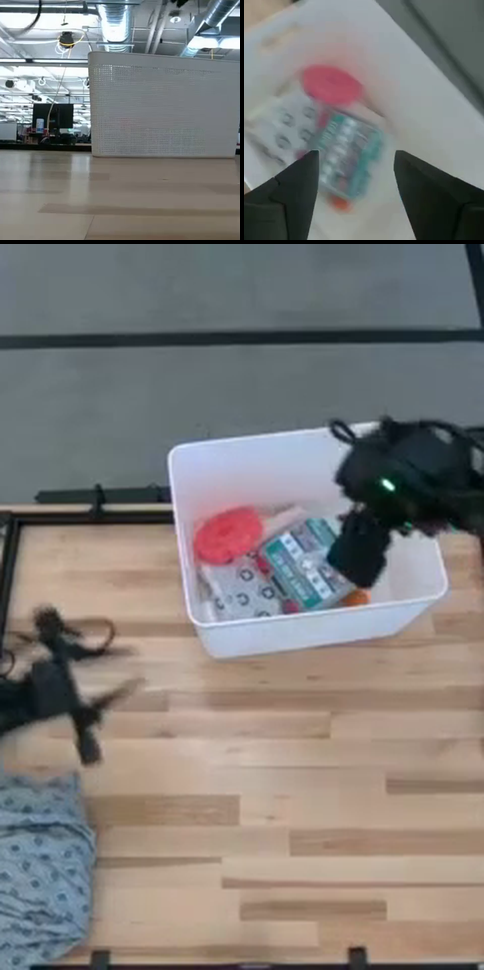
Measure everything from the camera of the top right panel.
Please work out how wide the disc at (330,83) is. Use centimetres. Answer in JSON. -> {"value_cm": 8.5}
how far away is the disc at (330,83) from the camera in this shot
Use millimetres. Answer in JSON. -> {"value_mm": 460}
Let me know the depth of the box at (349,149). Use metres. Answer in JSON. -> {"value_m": 0.435}
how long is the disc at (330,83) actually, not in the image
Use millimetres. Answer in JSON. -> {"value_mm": 146}
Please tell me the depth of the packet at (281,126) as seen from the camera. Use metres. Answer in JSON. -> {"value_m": 0.472}
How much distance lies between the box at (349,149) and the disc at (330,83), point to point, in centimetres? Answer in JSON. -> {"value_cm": 14.4}
